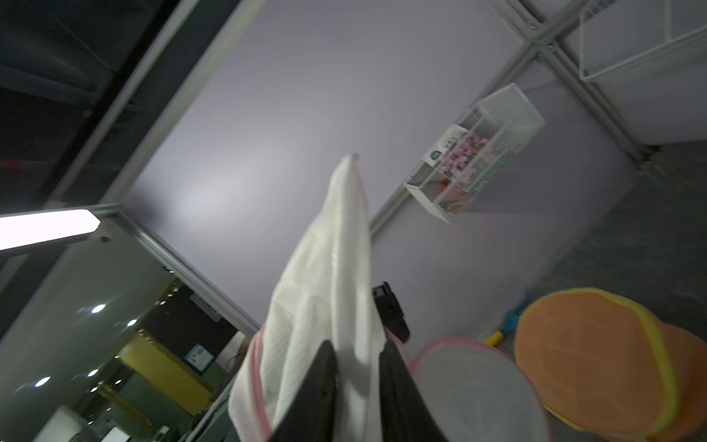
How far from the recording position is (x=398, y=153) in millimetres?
650

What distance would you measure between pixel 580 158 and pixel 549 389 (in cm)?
56.0

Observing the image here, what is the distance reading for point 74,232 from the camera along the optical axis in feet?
1.714

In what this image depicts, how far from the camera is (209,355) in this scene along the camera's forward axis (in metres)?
0.754

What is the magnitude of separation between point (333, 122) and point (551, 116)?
55.3cm

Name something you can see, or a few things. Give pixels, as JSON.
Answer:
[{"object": "orange mesh bag", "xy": [589, 359]}]

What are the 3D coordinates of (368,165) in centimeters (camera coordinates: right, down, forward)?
(3.4, -12.2, 65.3)

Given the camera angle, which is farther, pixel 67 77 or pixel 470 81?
pixel 67 77

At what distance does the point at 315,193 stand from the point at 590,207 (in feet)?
2.389

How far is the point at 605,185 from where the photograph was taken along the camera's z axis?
0.644 meters

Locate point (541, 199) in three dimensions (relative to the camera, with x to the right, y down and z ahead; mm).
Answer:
(490, -37, 651)

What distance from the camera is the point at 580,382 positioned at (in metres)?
0.322

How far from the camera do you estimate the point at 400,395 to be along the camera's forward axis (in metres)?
0.069

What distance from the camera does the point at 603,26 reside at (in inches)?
19.45

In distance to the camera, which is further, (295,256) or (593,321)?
(593,321)

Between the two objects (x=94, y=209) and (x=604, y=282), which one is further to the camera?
(x=94, y=209)

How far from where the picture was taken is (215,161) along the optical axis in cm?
64.8

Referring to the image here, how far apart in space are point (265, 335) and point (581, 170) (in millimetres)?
832
